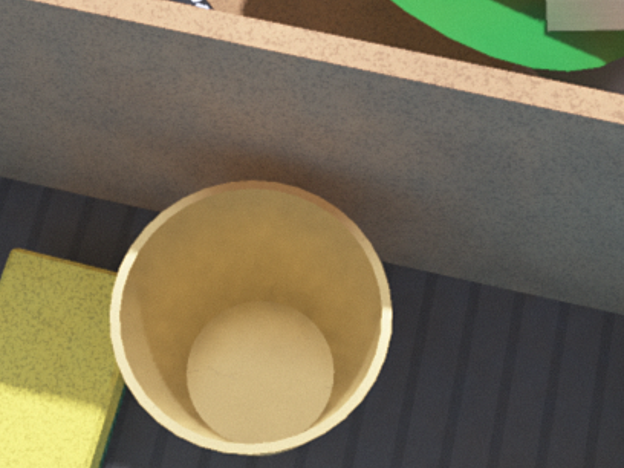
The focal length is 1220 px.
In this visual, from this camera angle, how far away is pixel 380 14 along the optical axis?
1.771 ft

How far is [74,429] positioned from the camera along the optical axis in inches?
18.00

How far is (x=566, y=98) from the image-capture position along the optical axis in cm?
34.4

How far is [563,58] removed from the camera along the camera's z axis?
0.421 metres

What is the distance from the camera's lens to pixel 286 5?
541 mm

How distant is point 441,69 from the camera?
346 mm
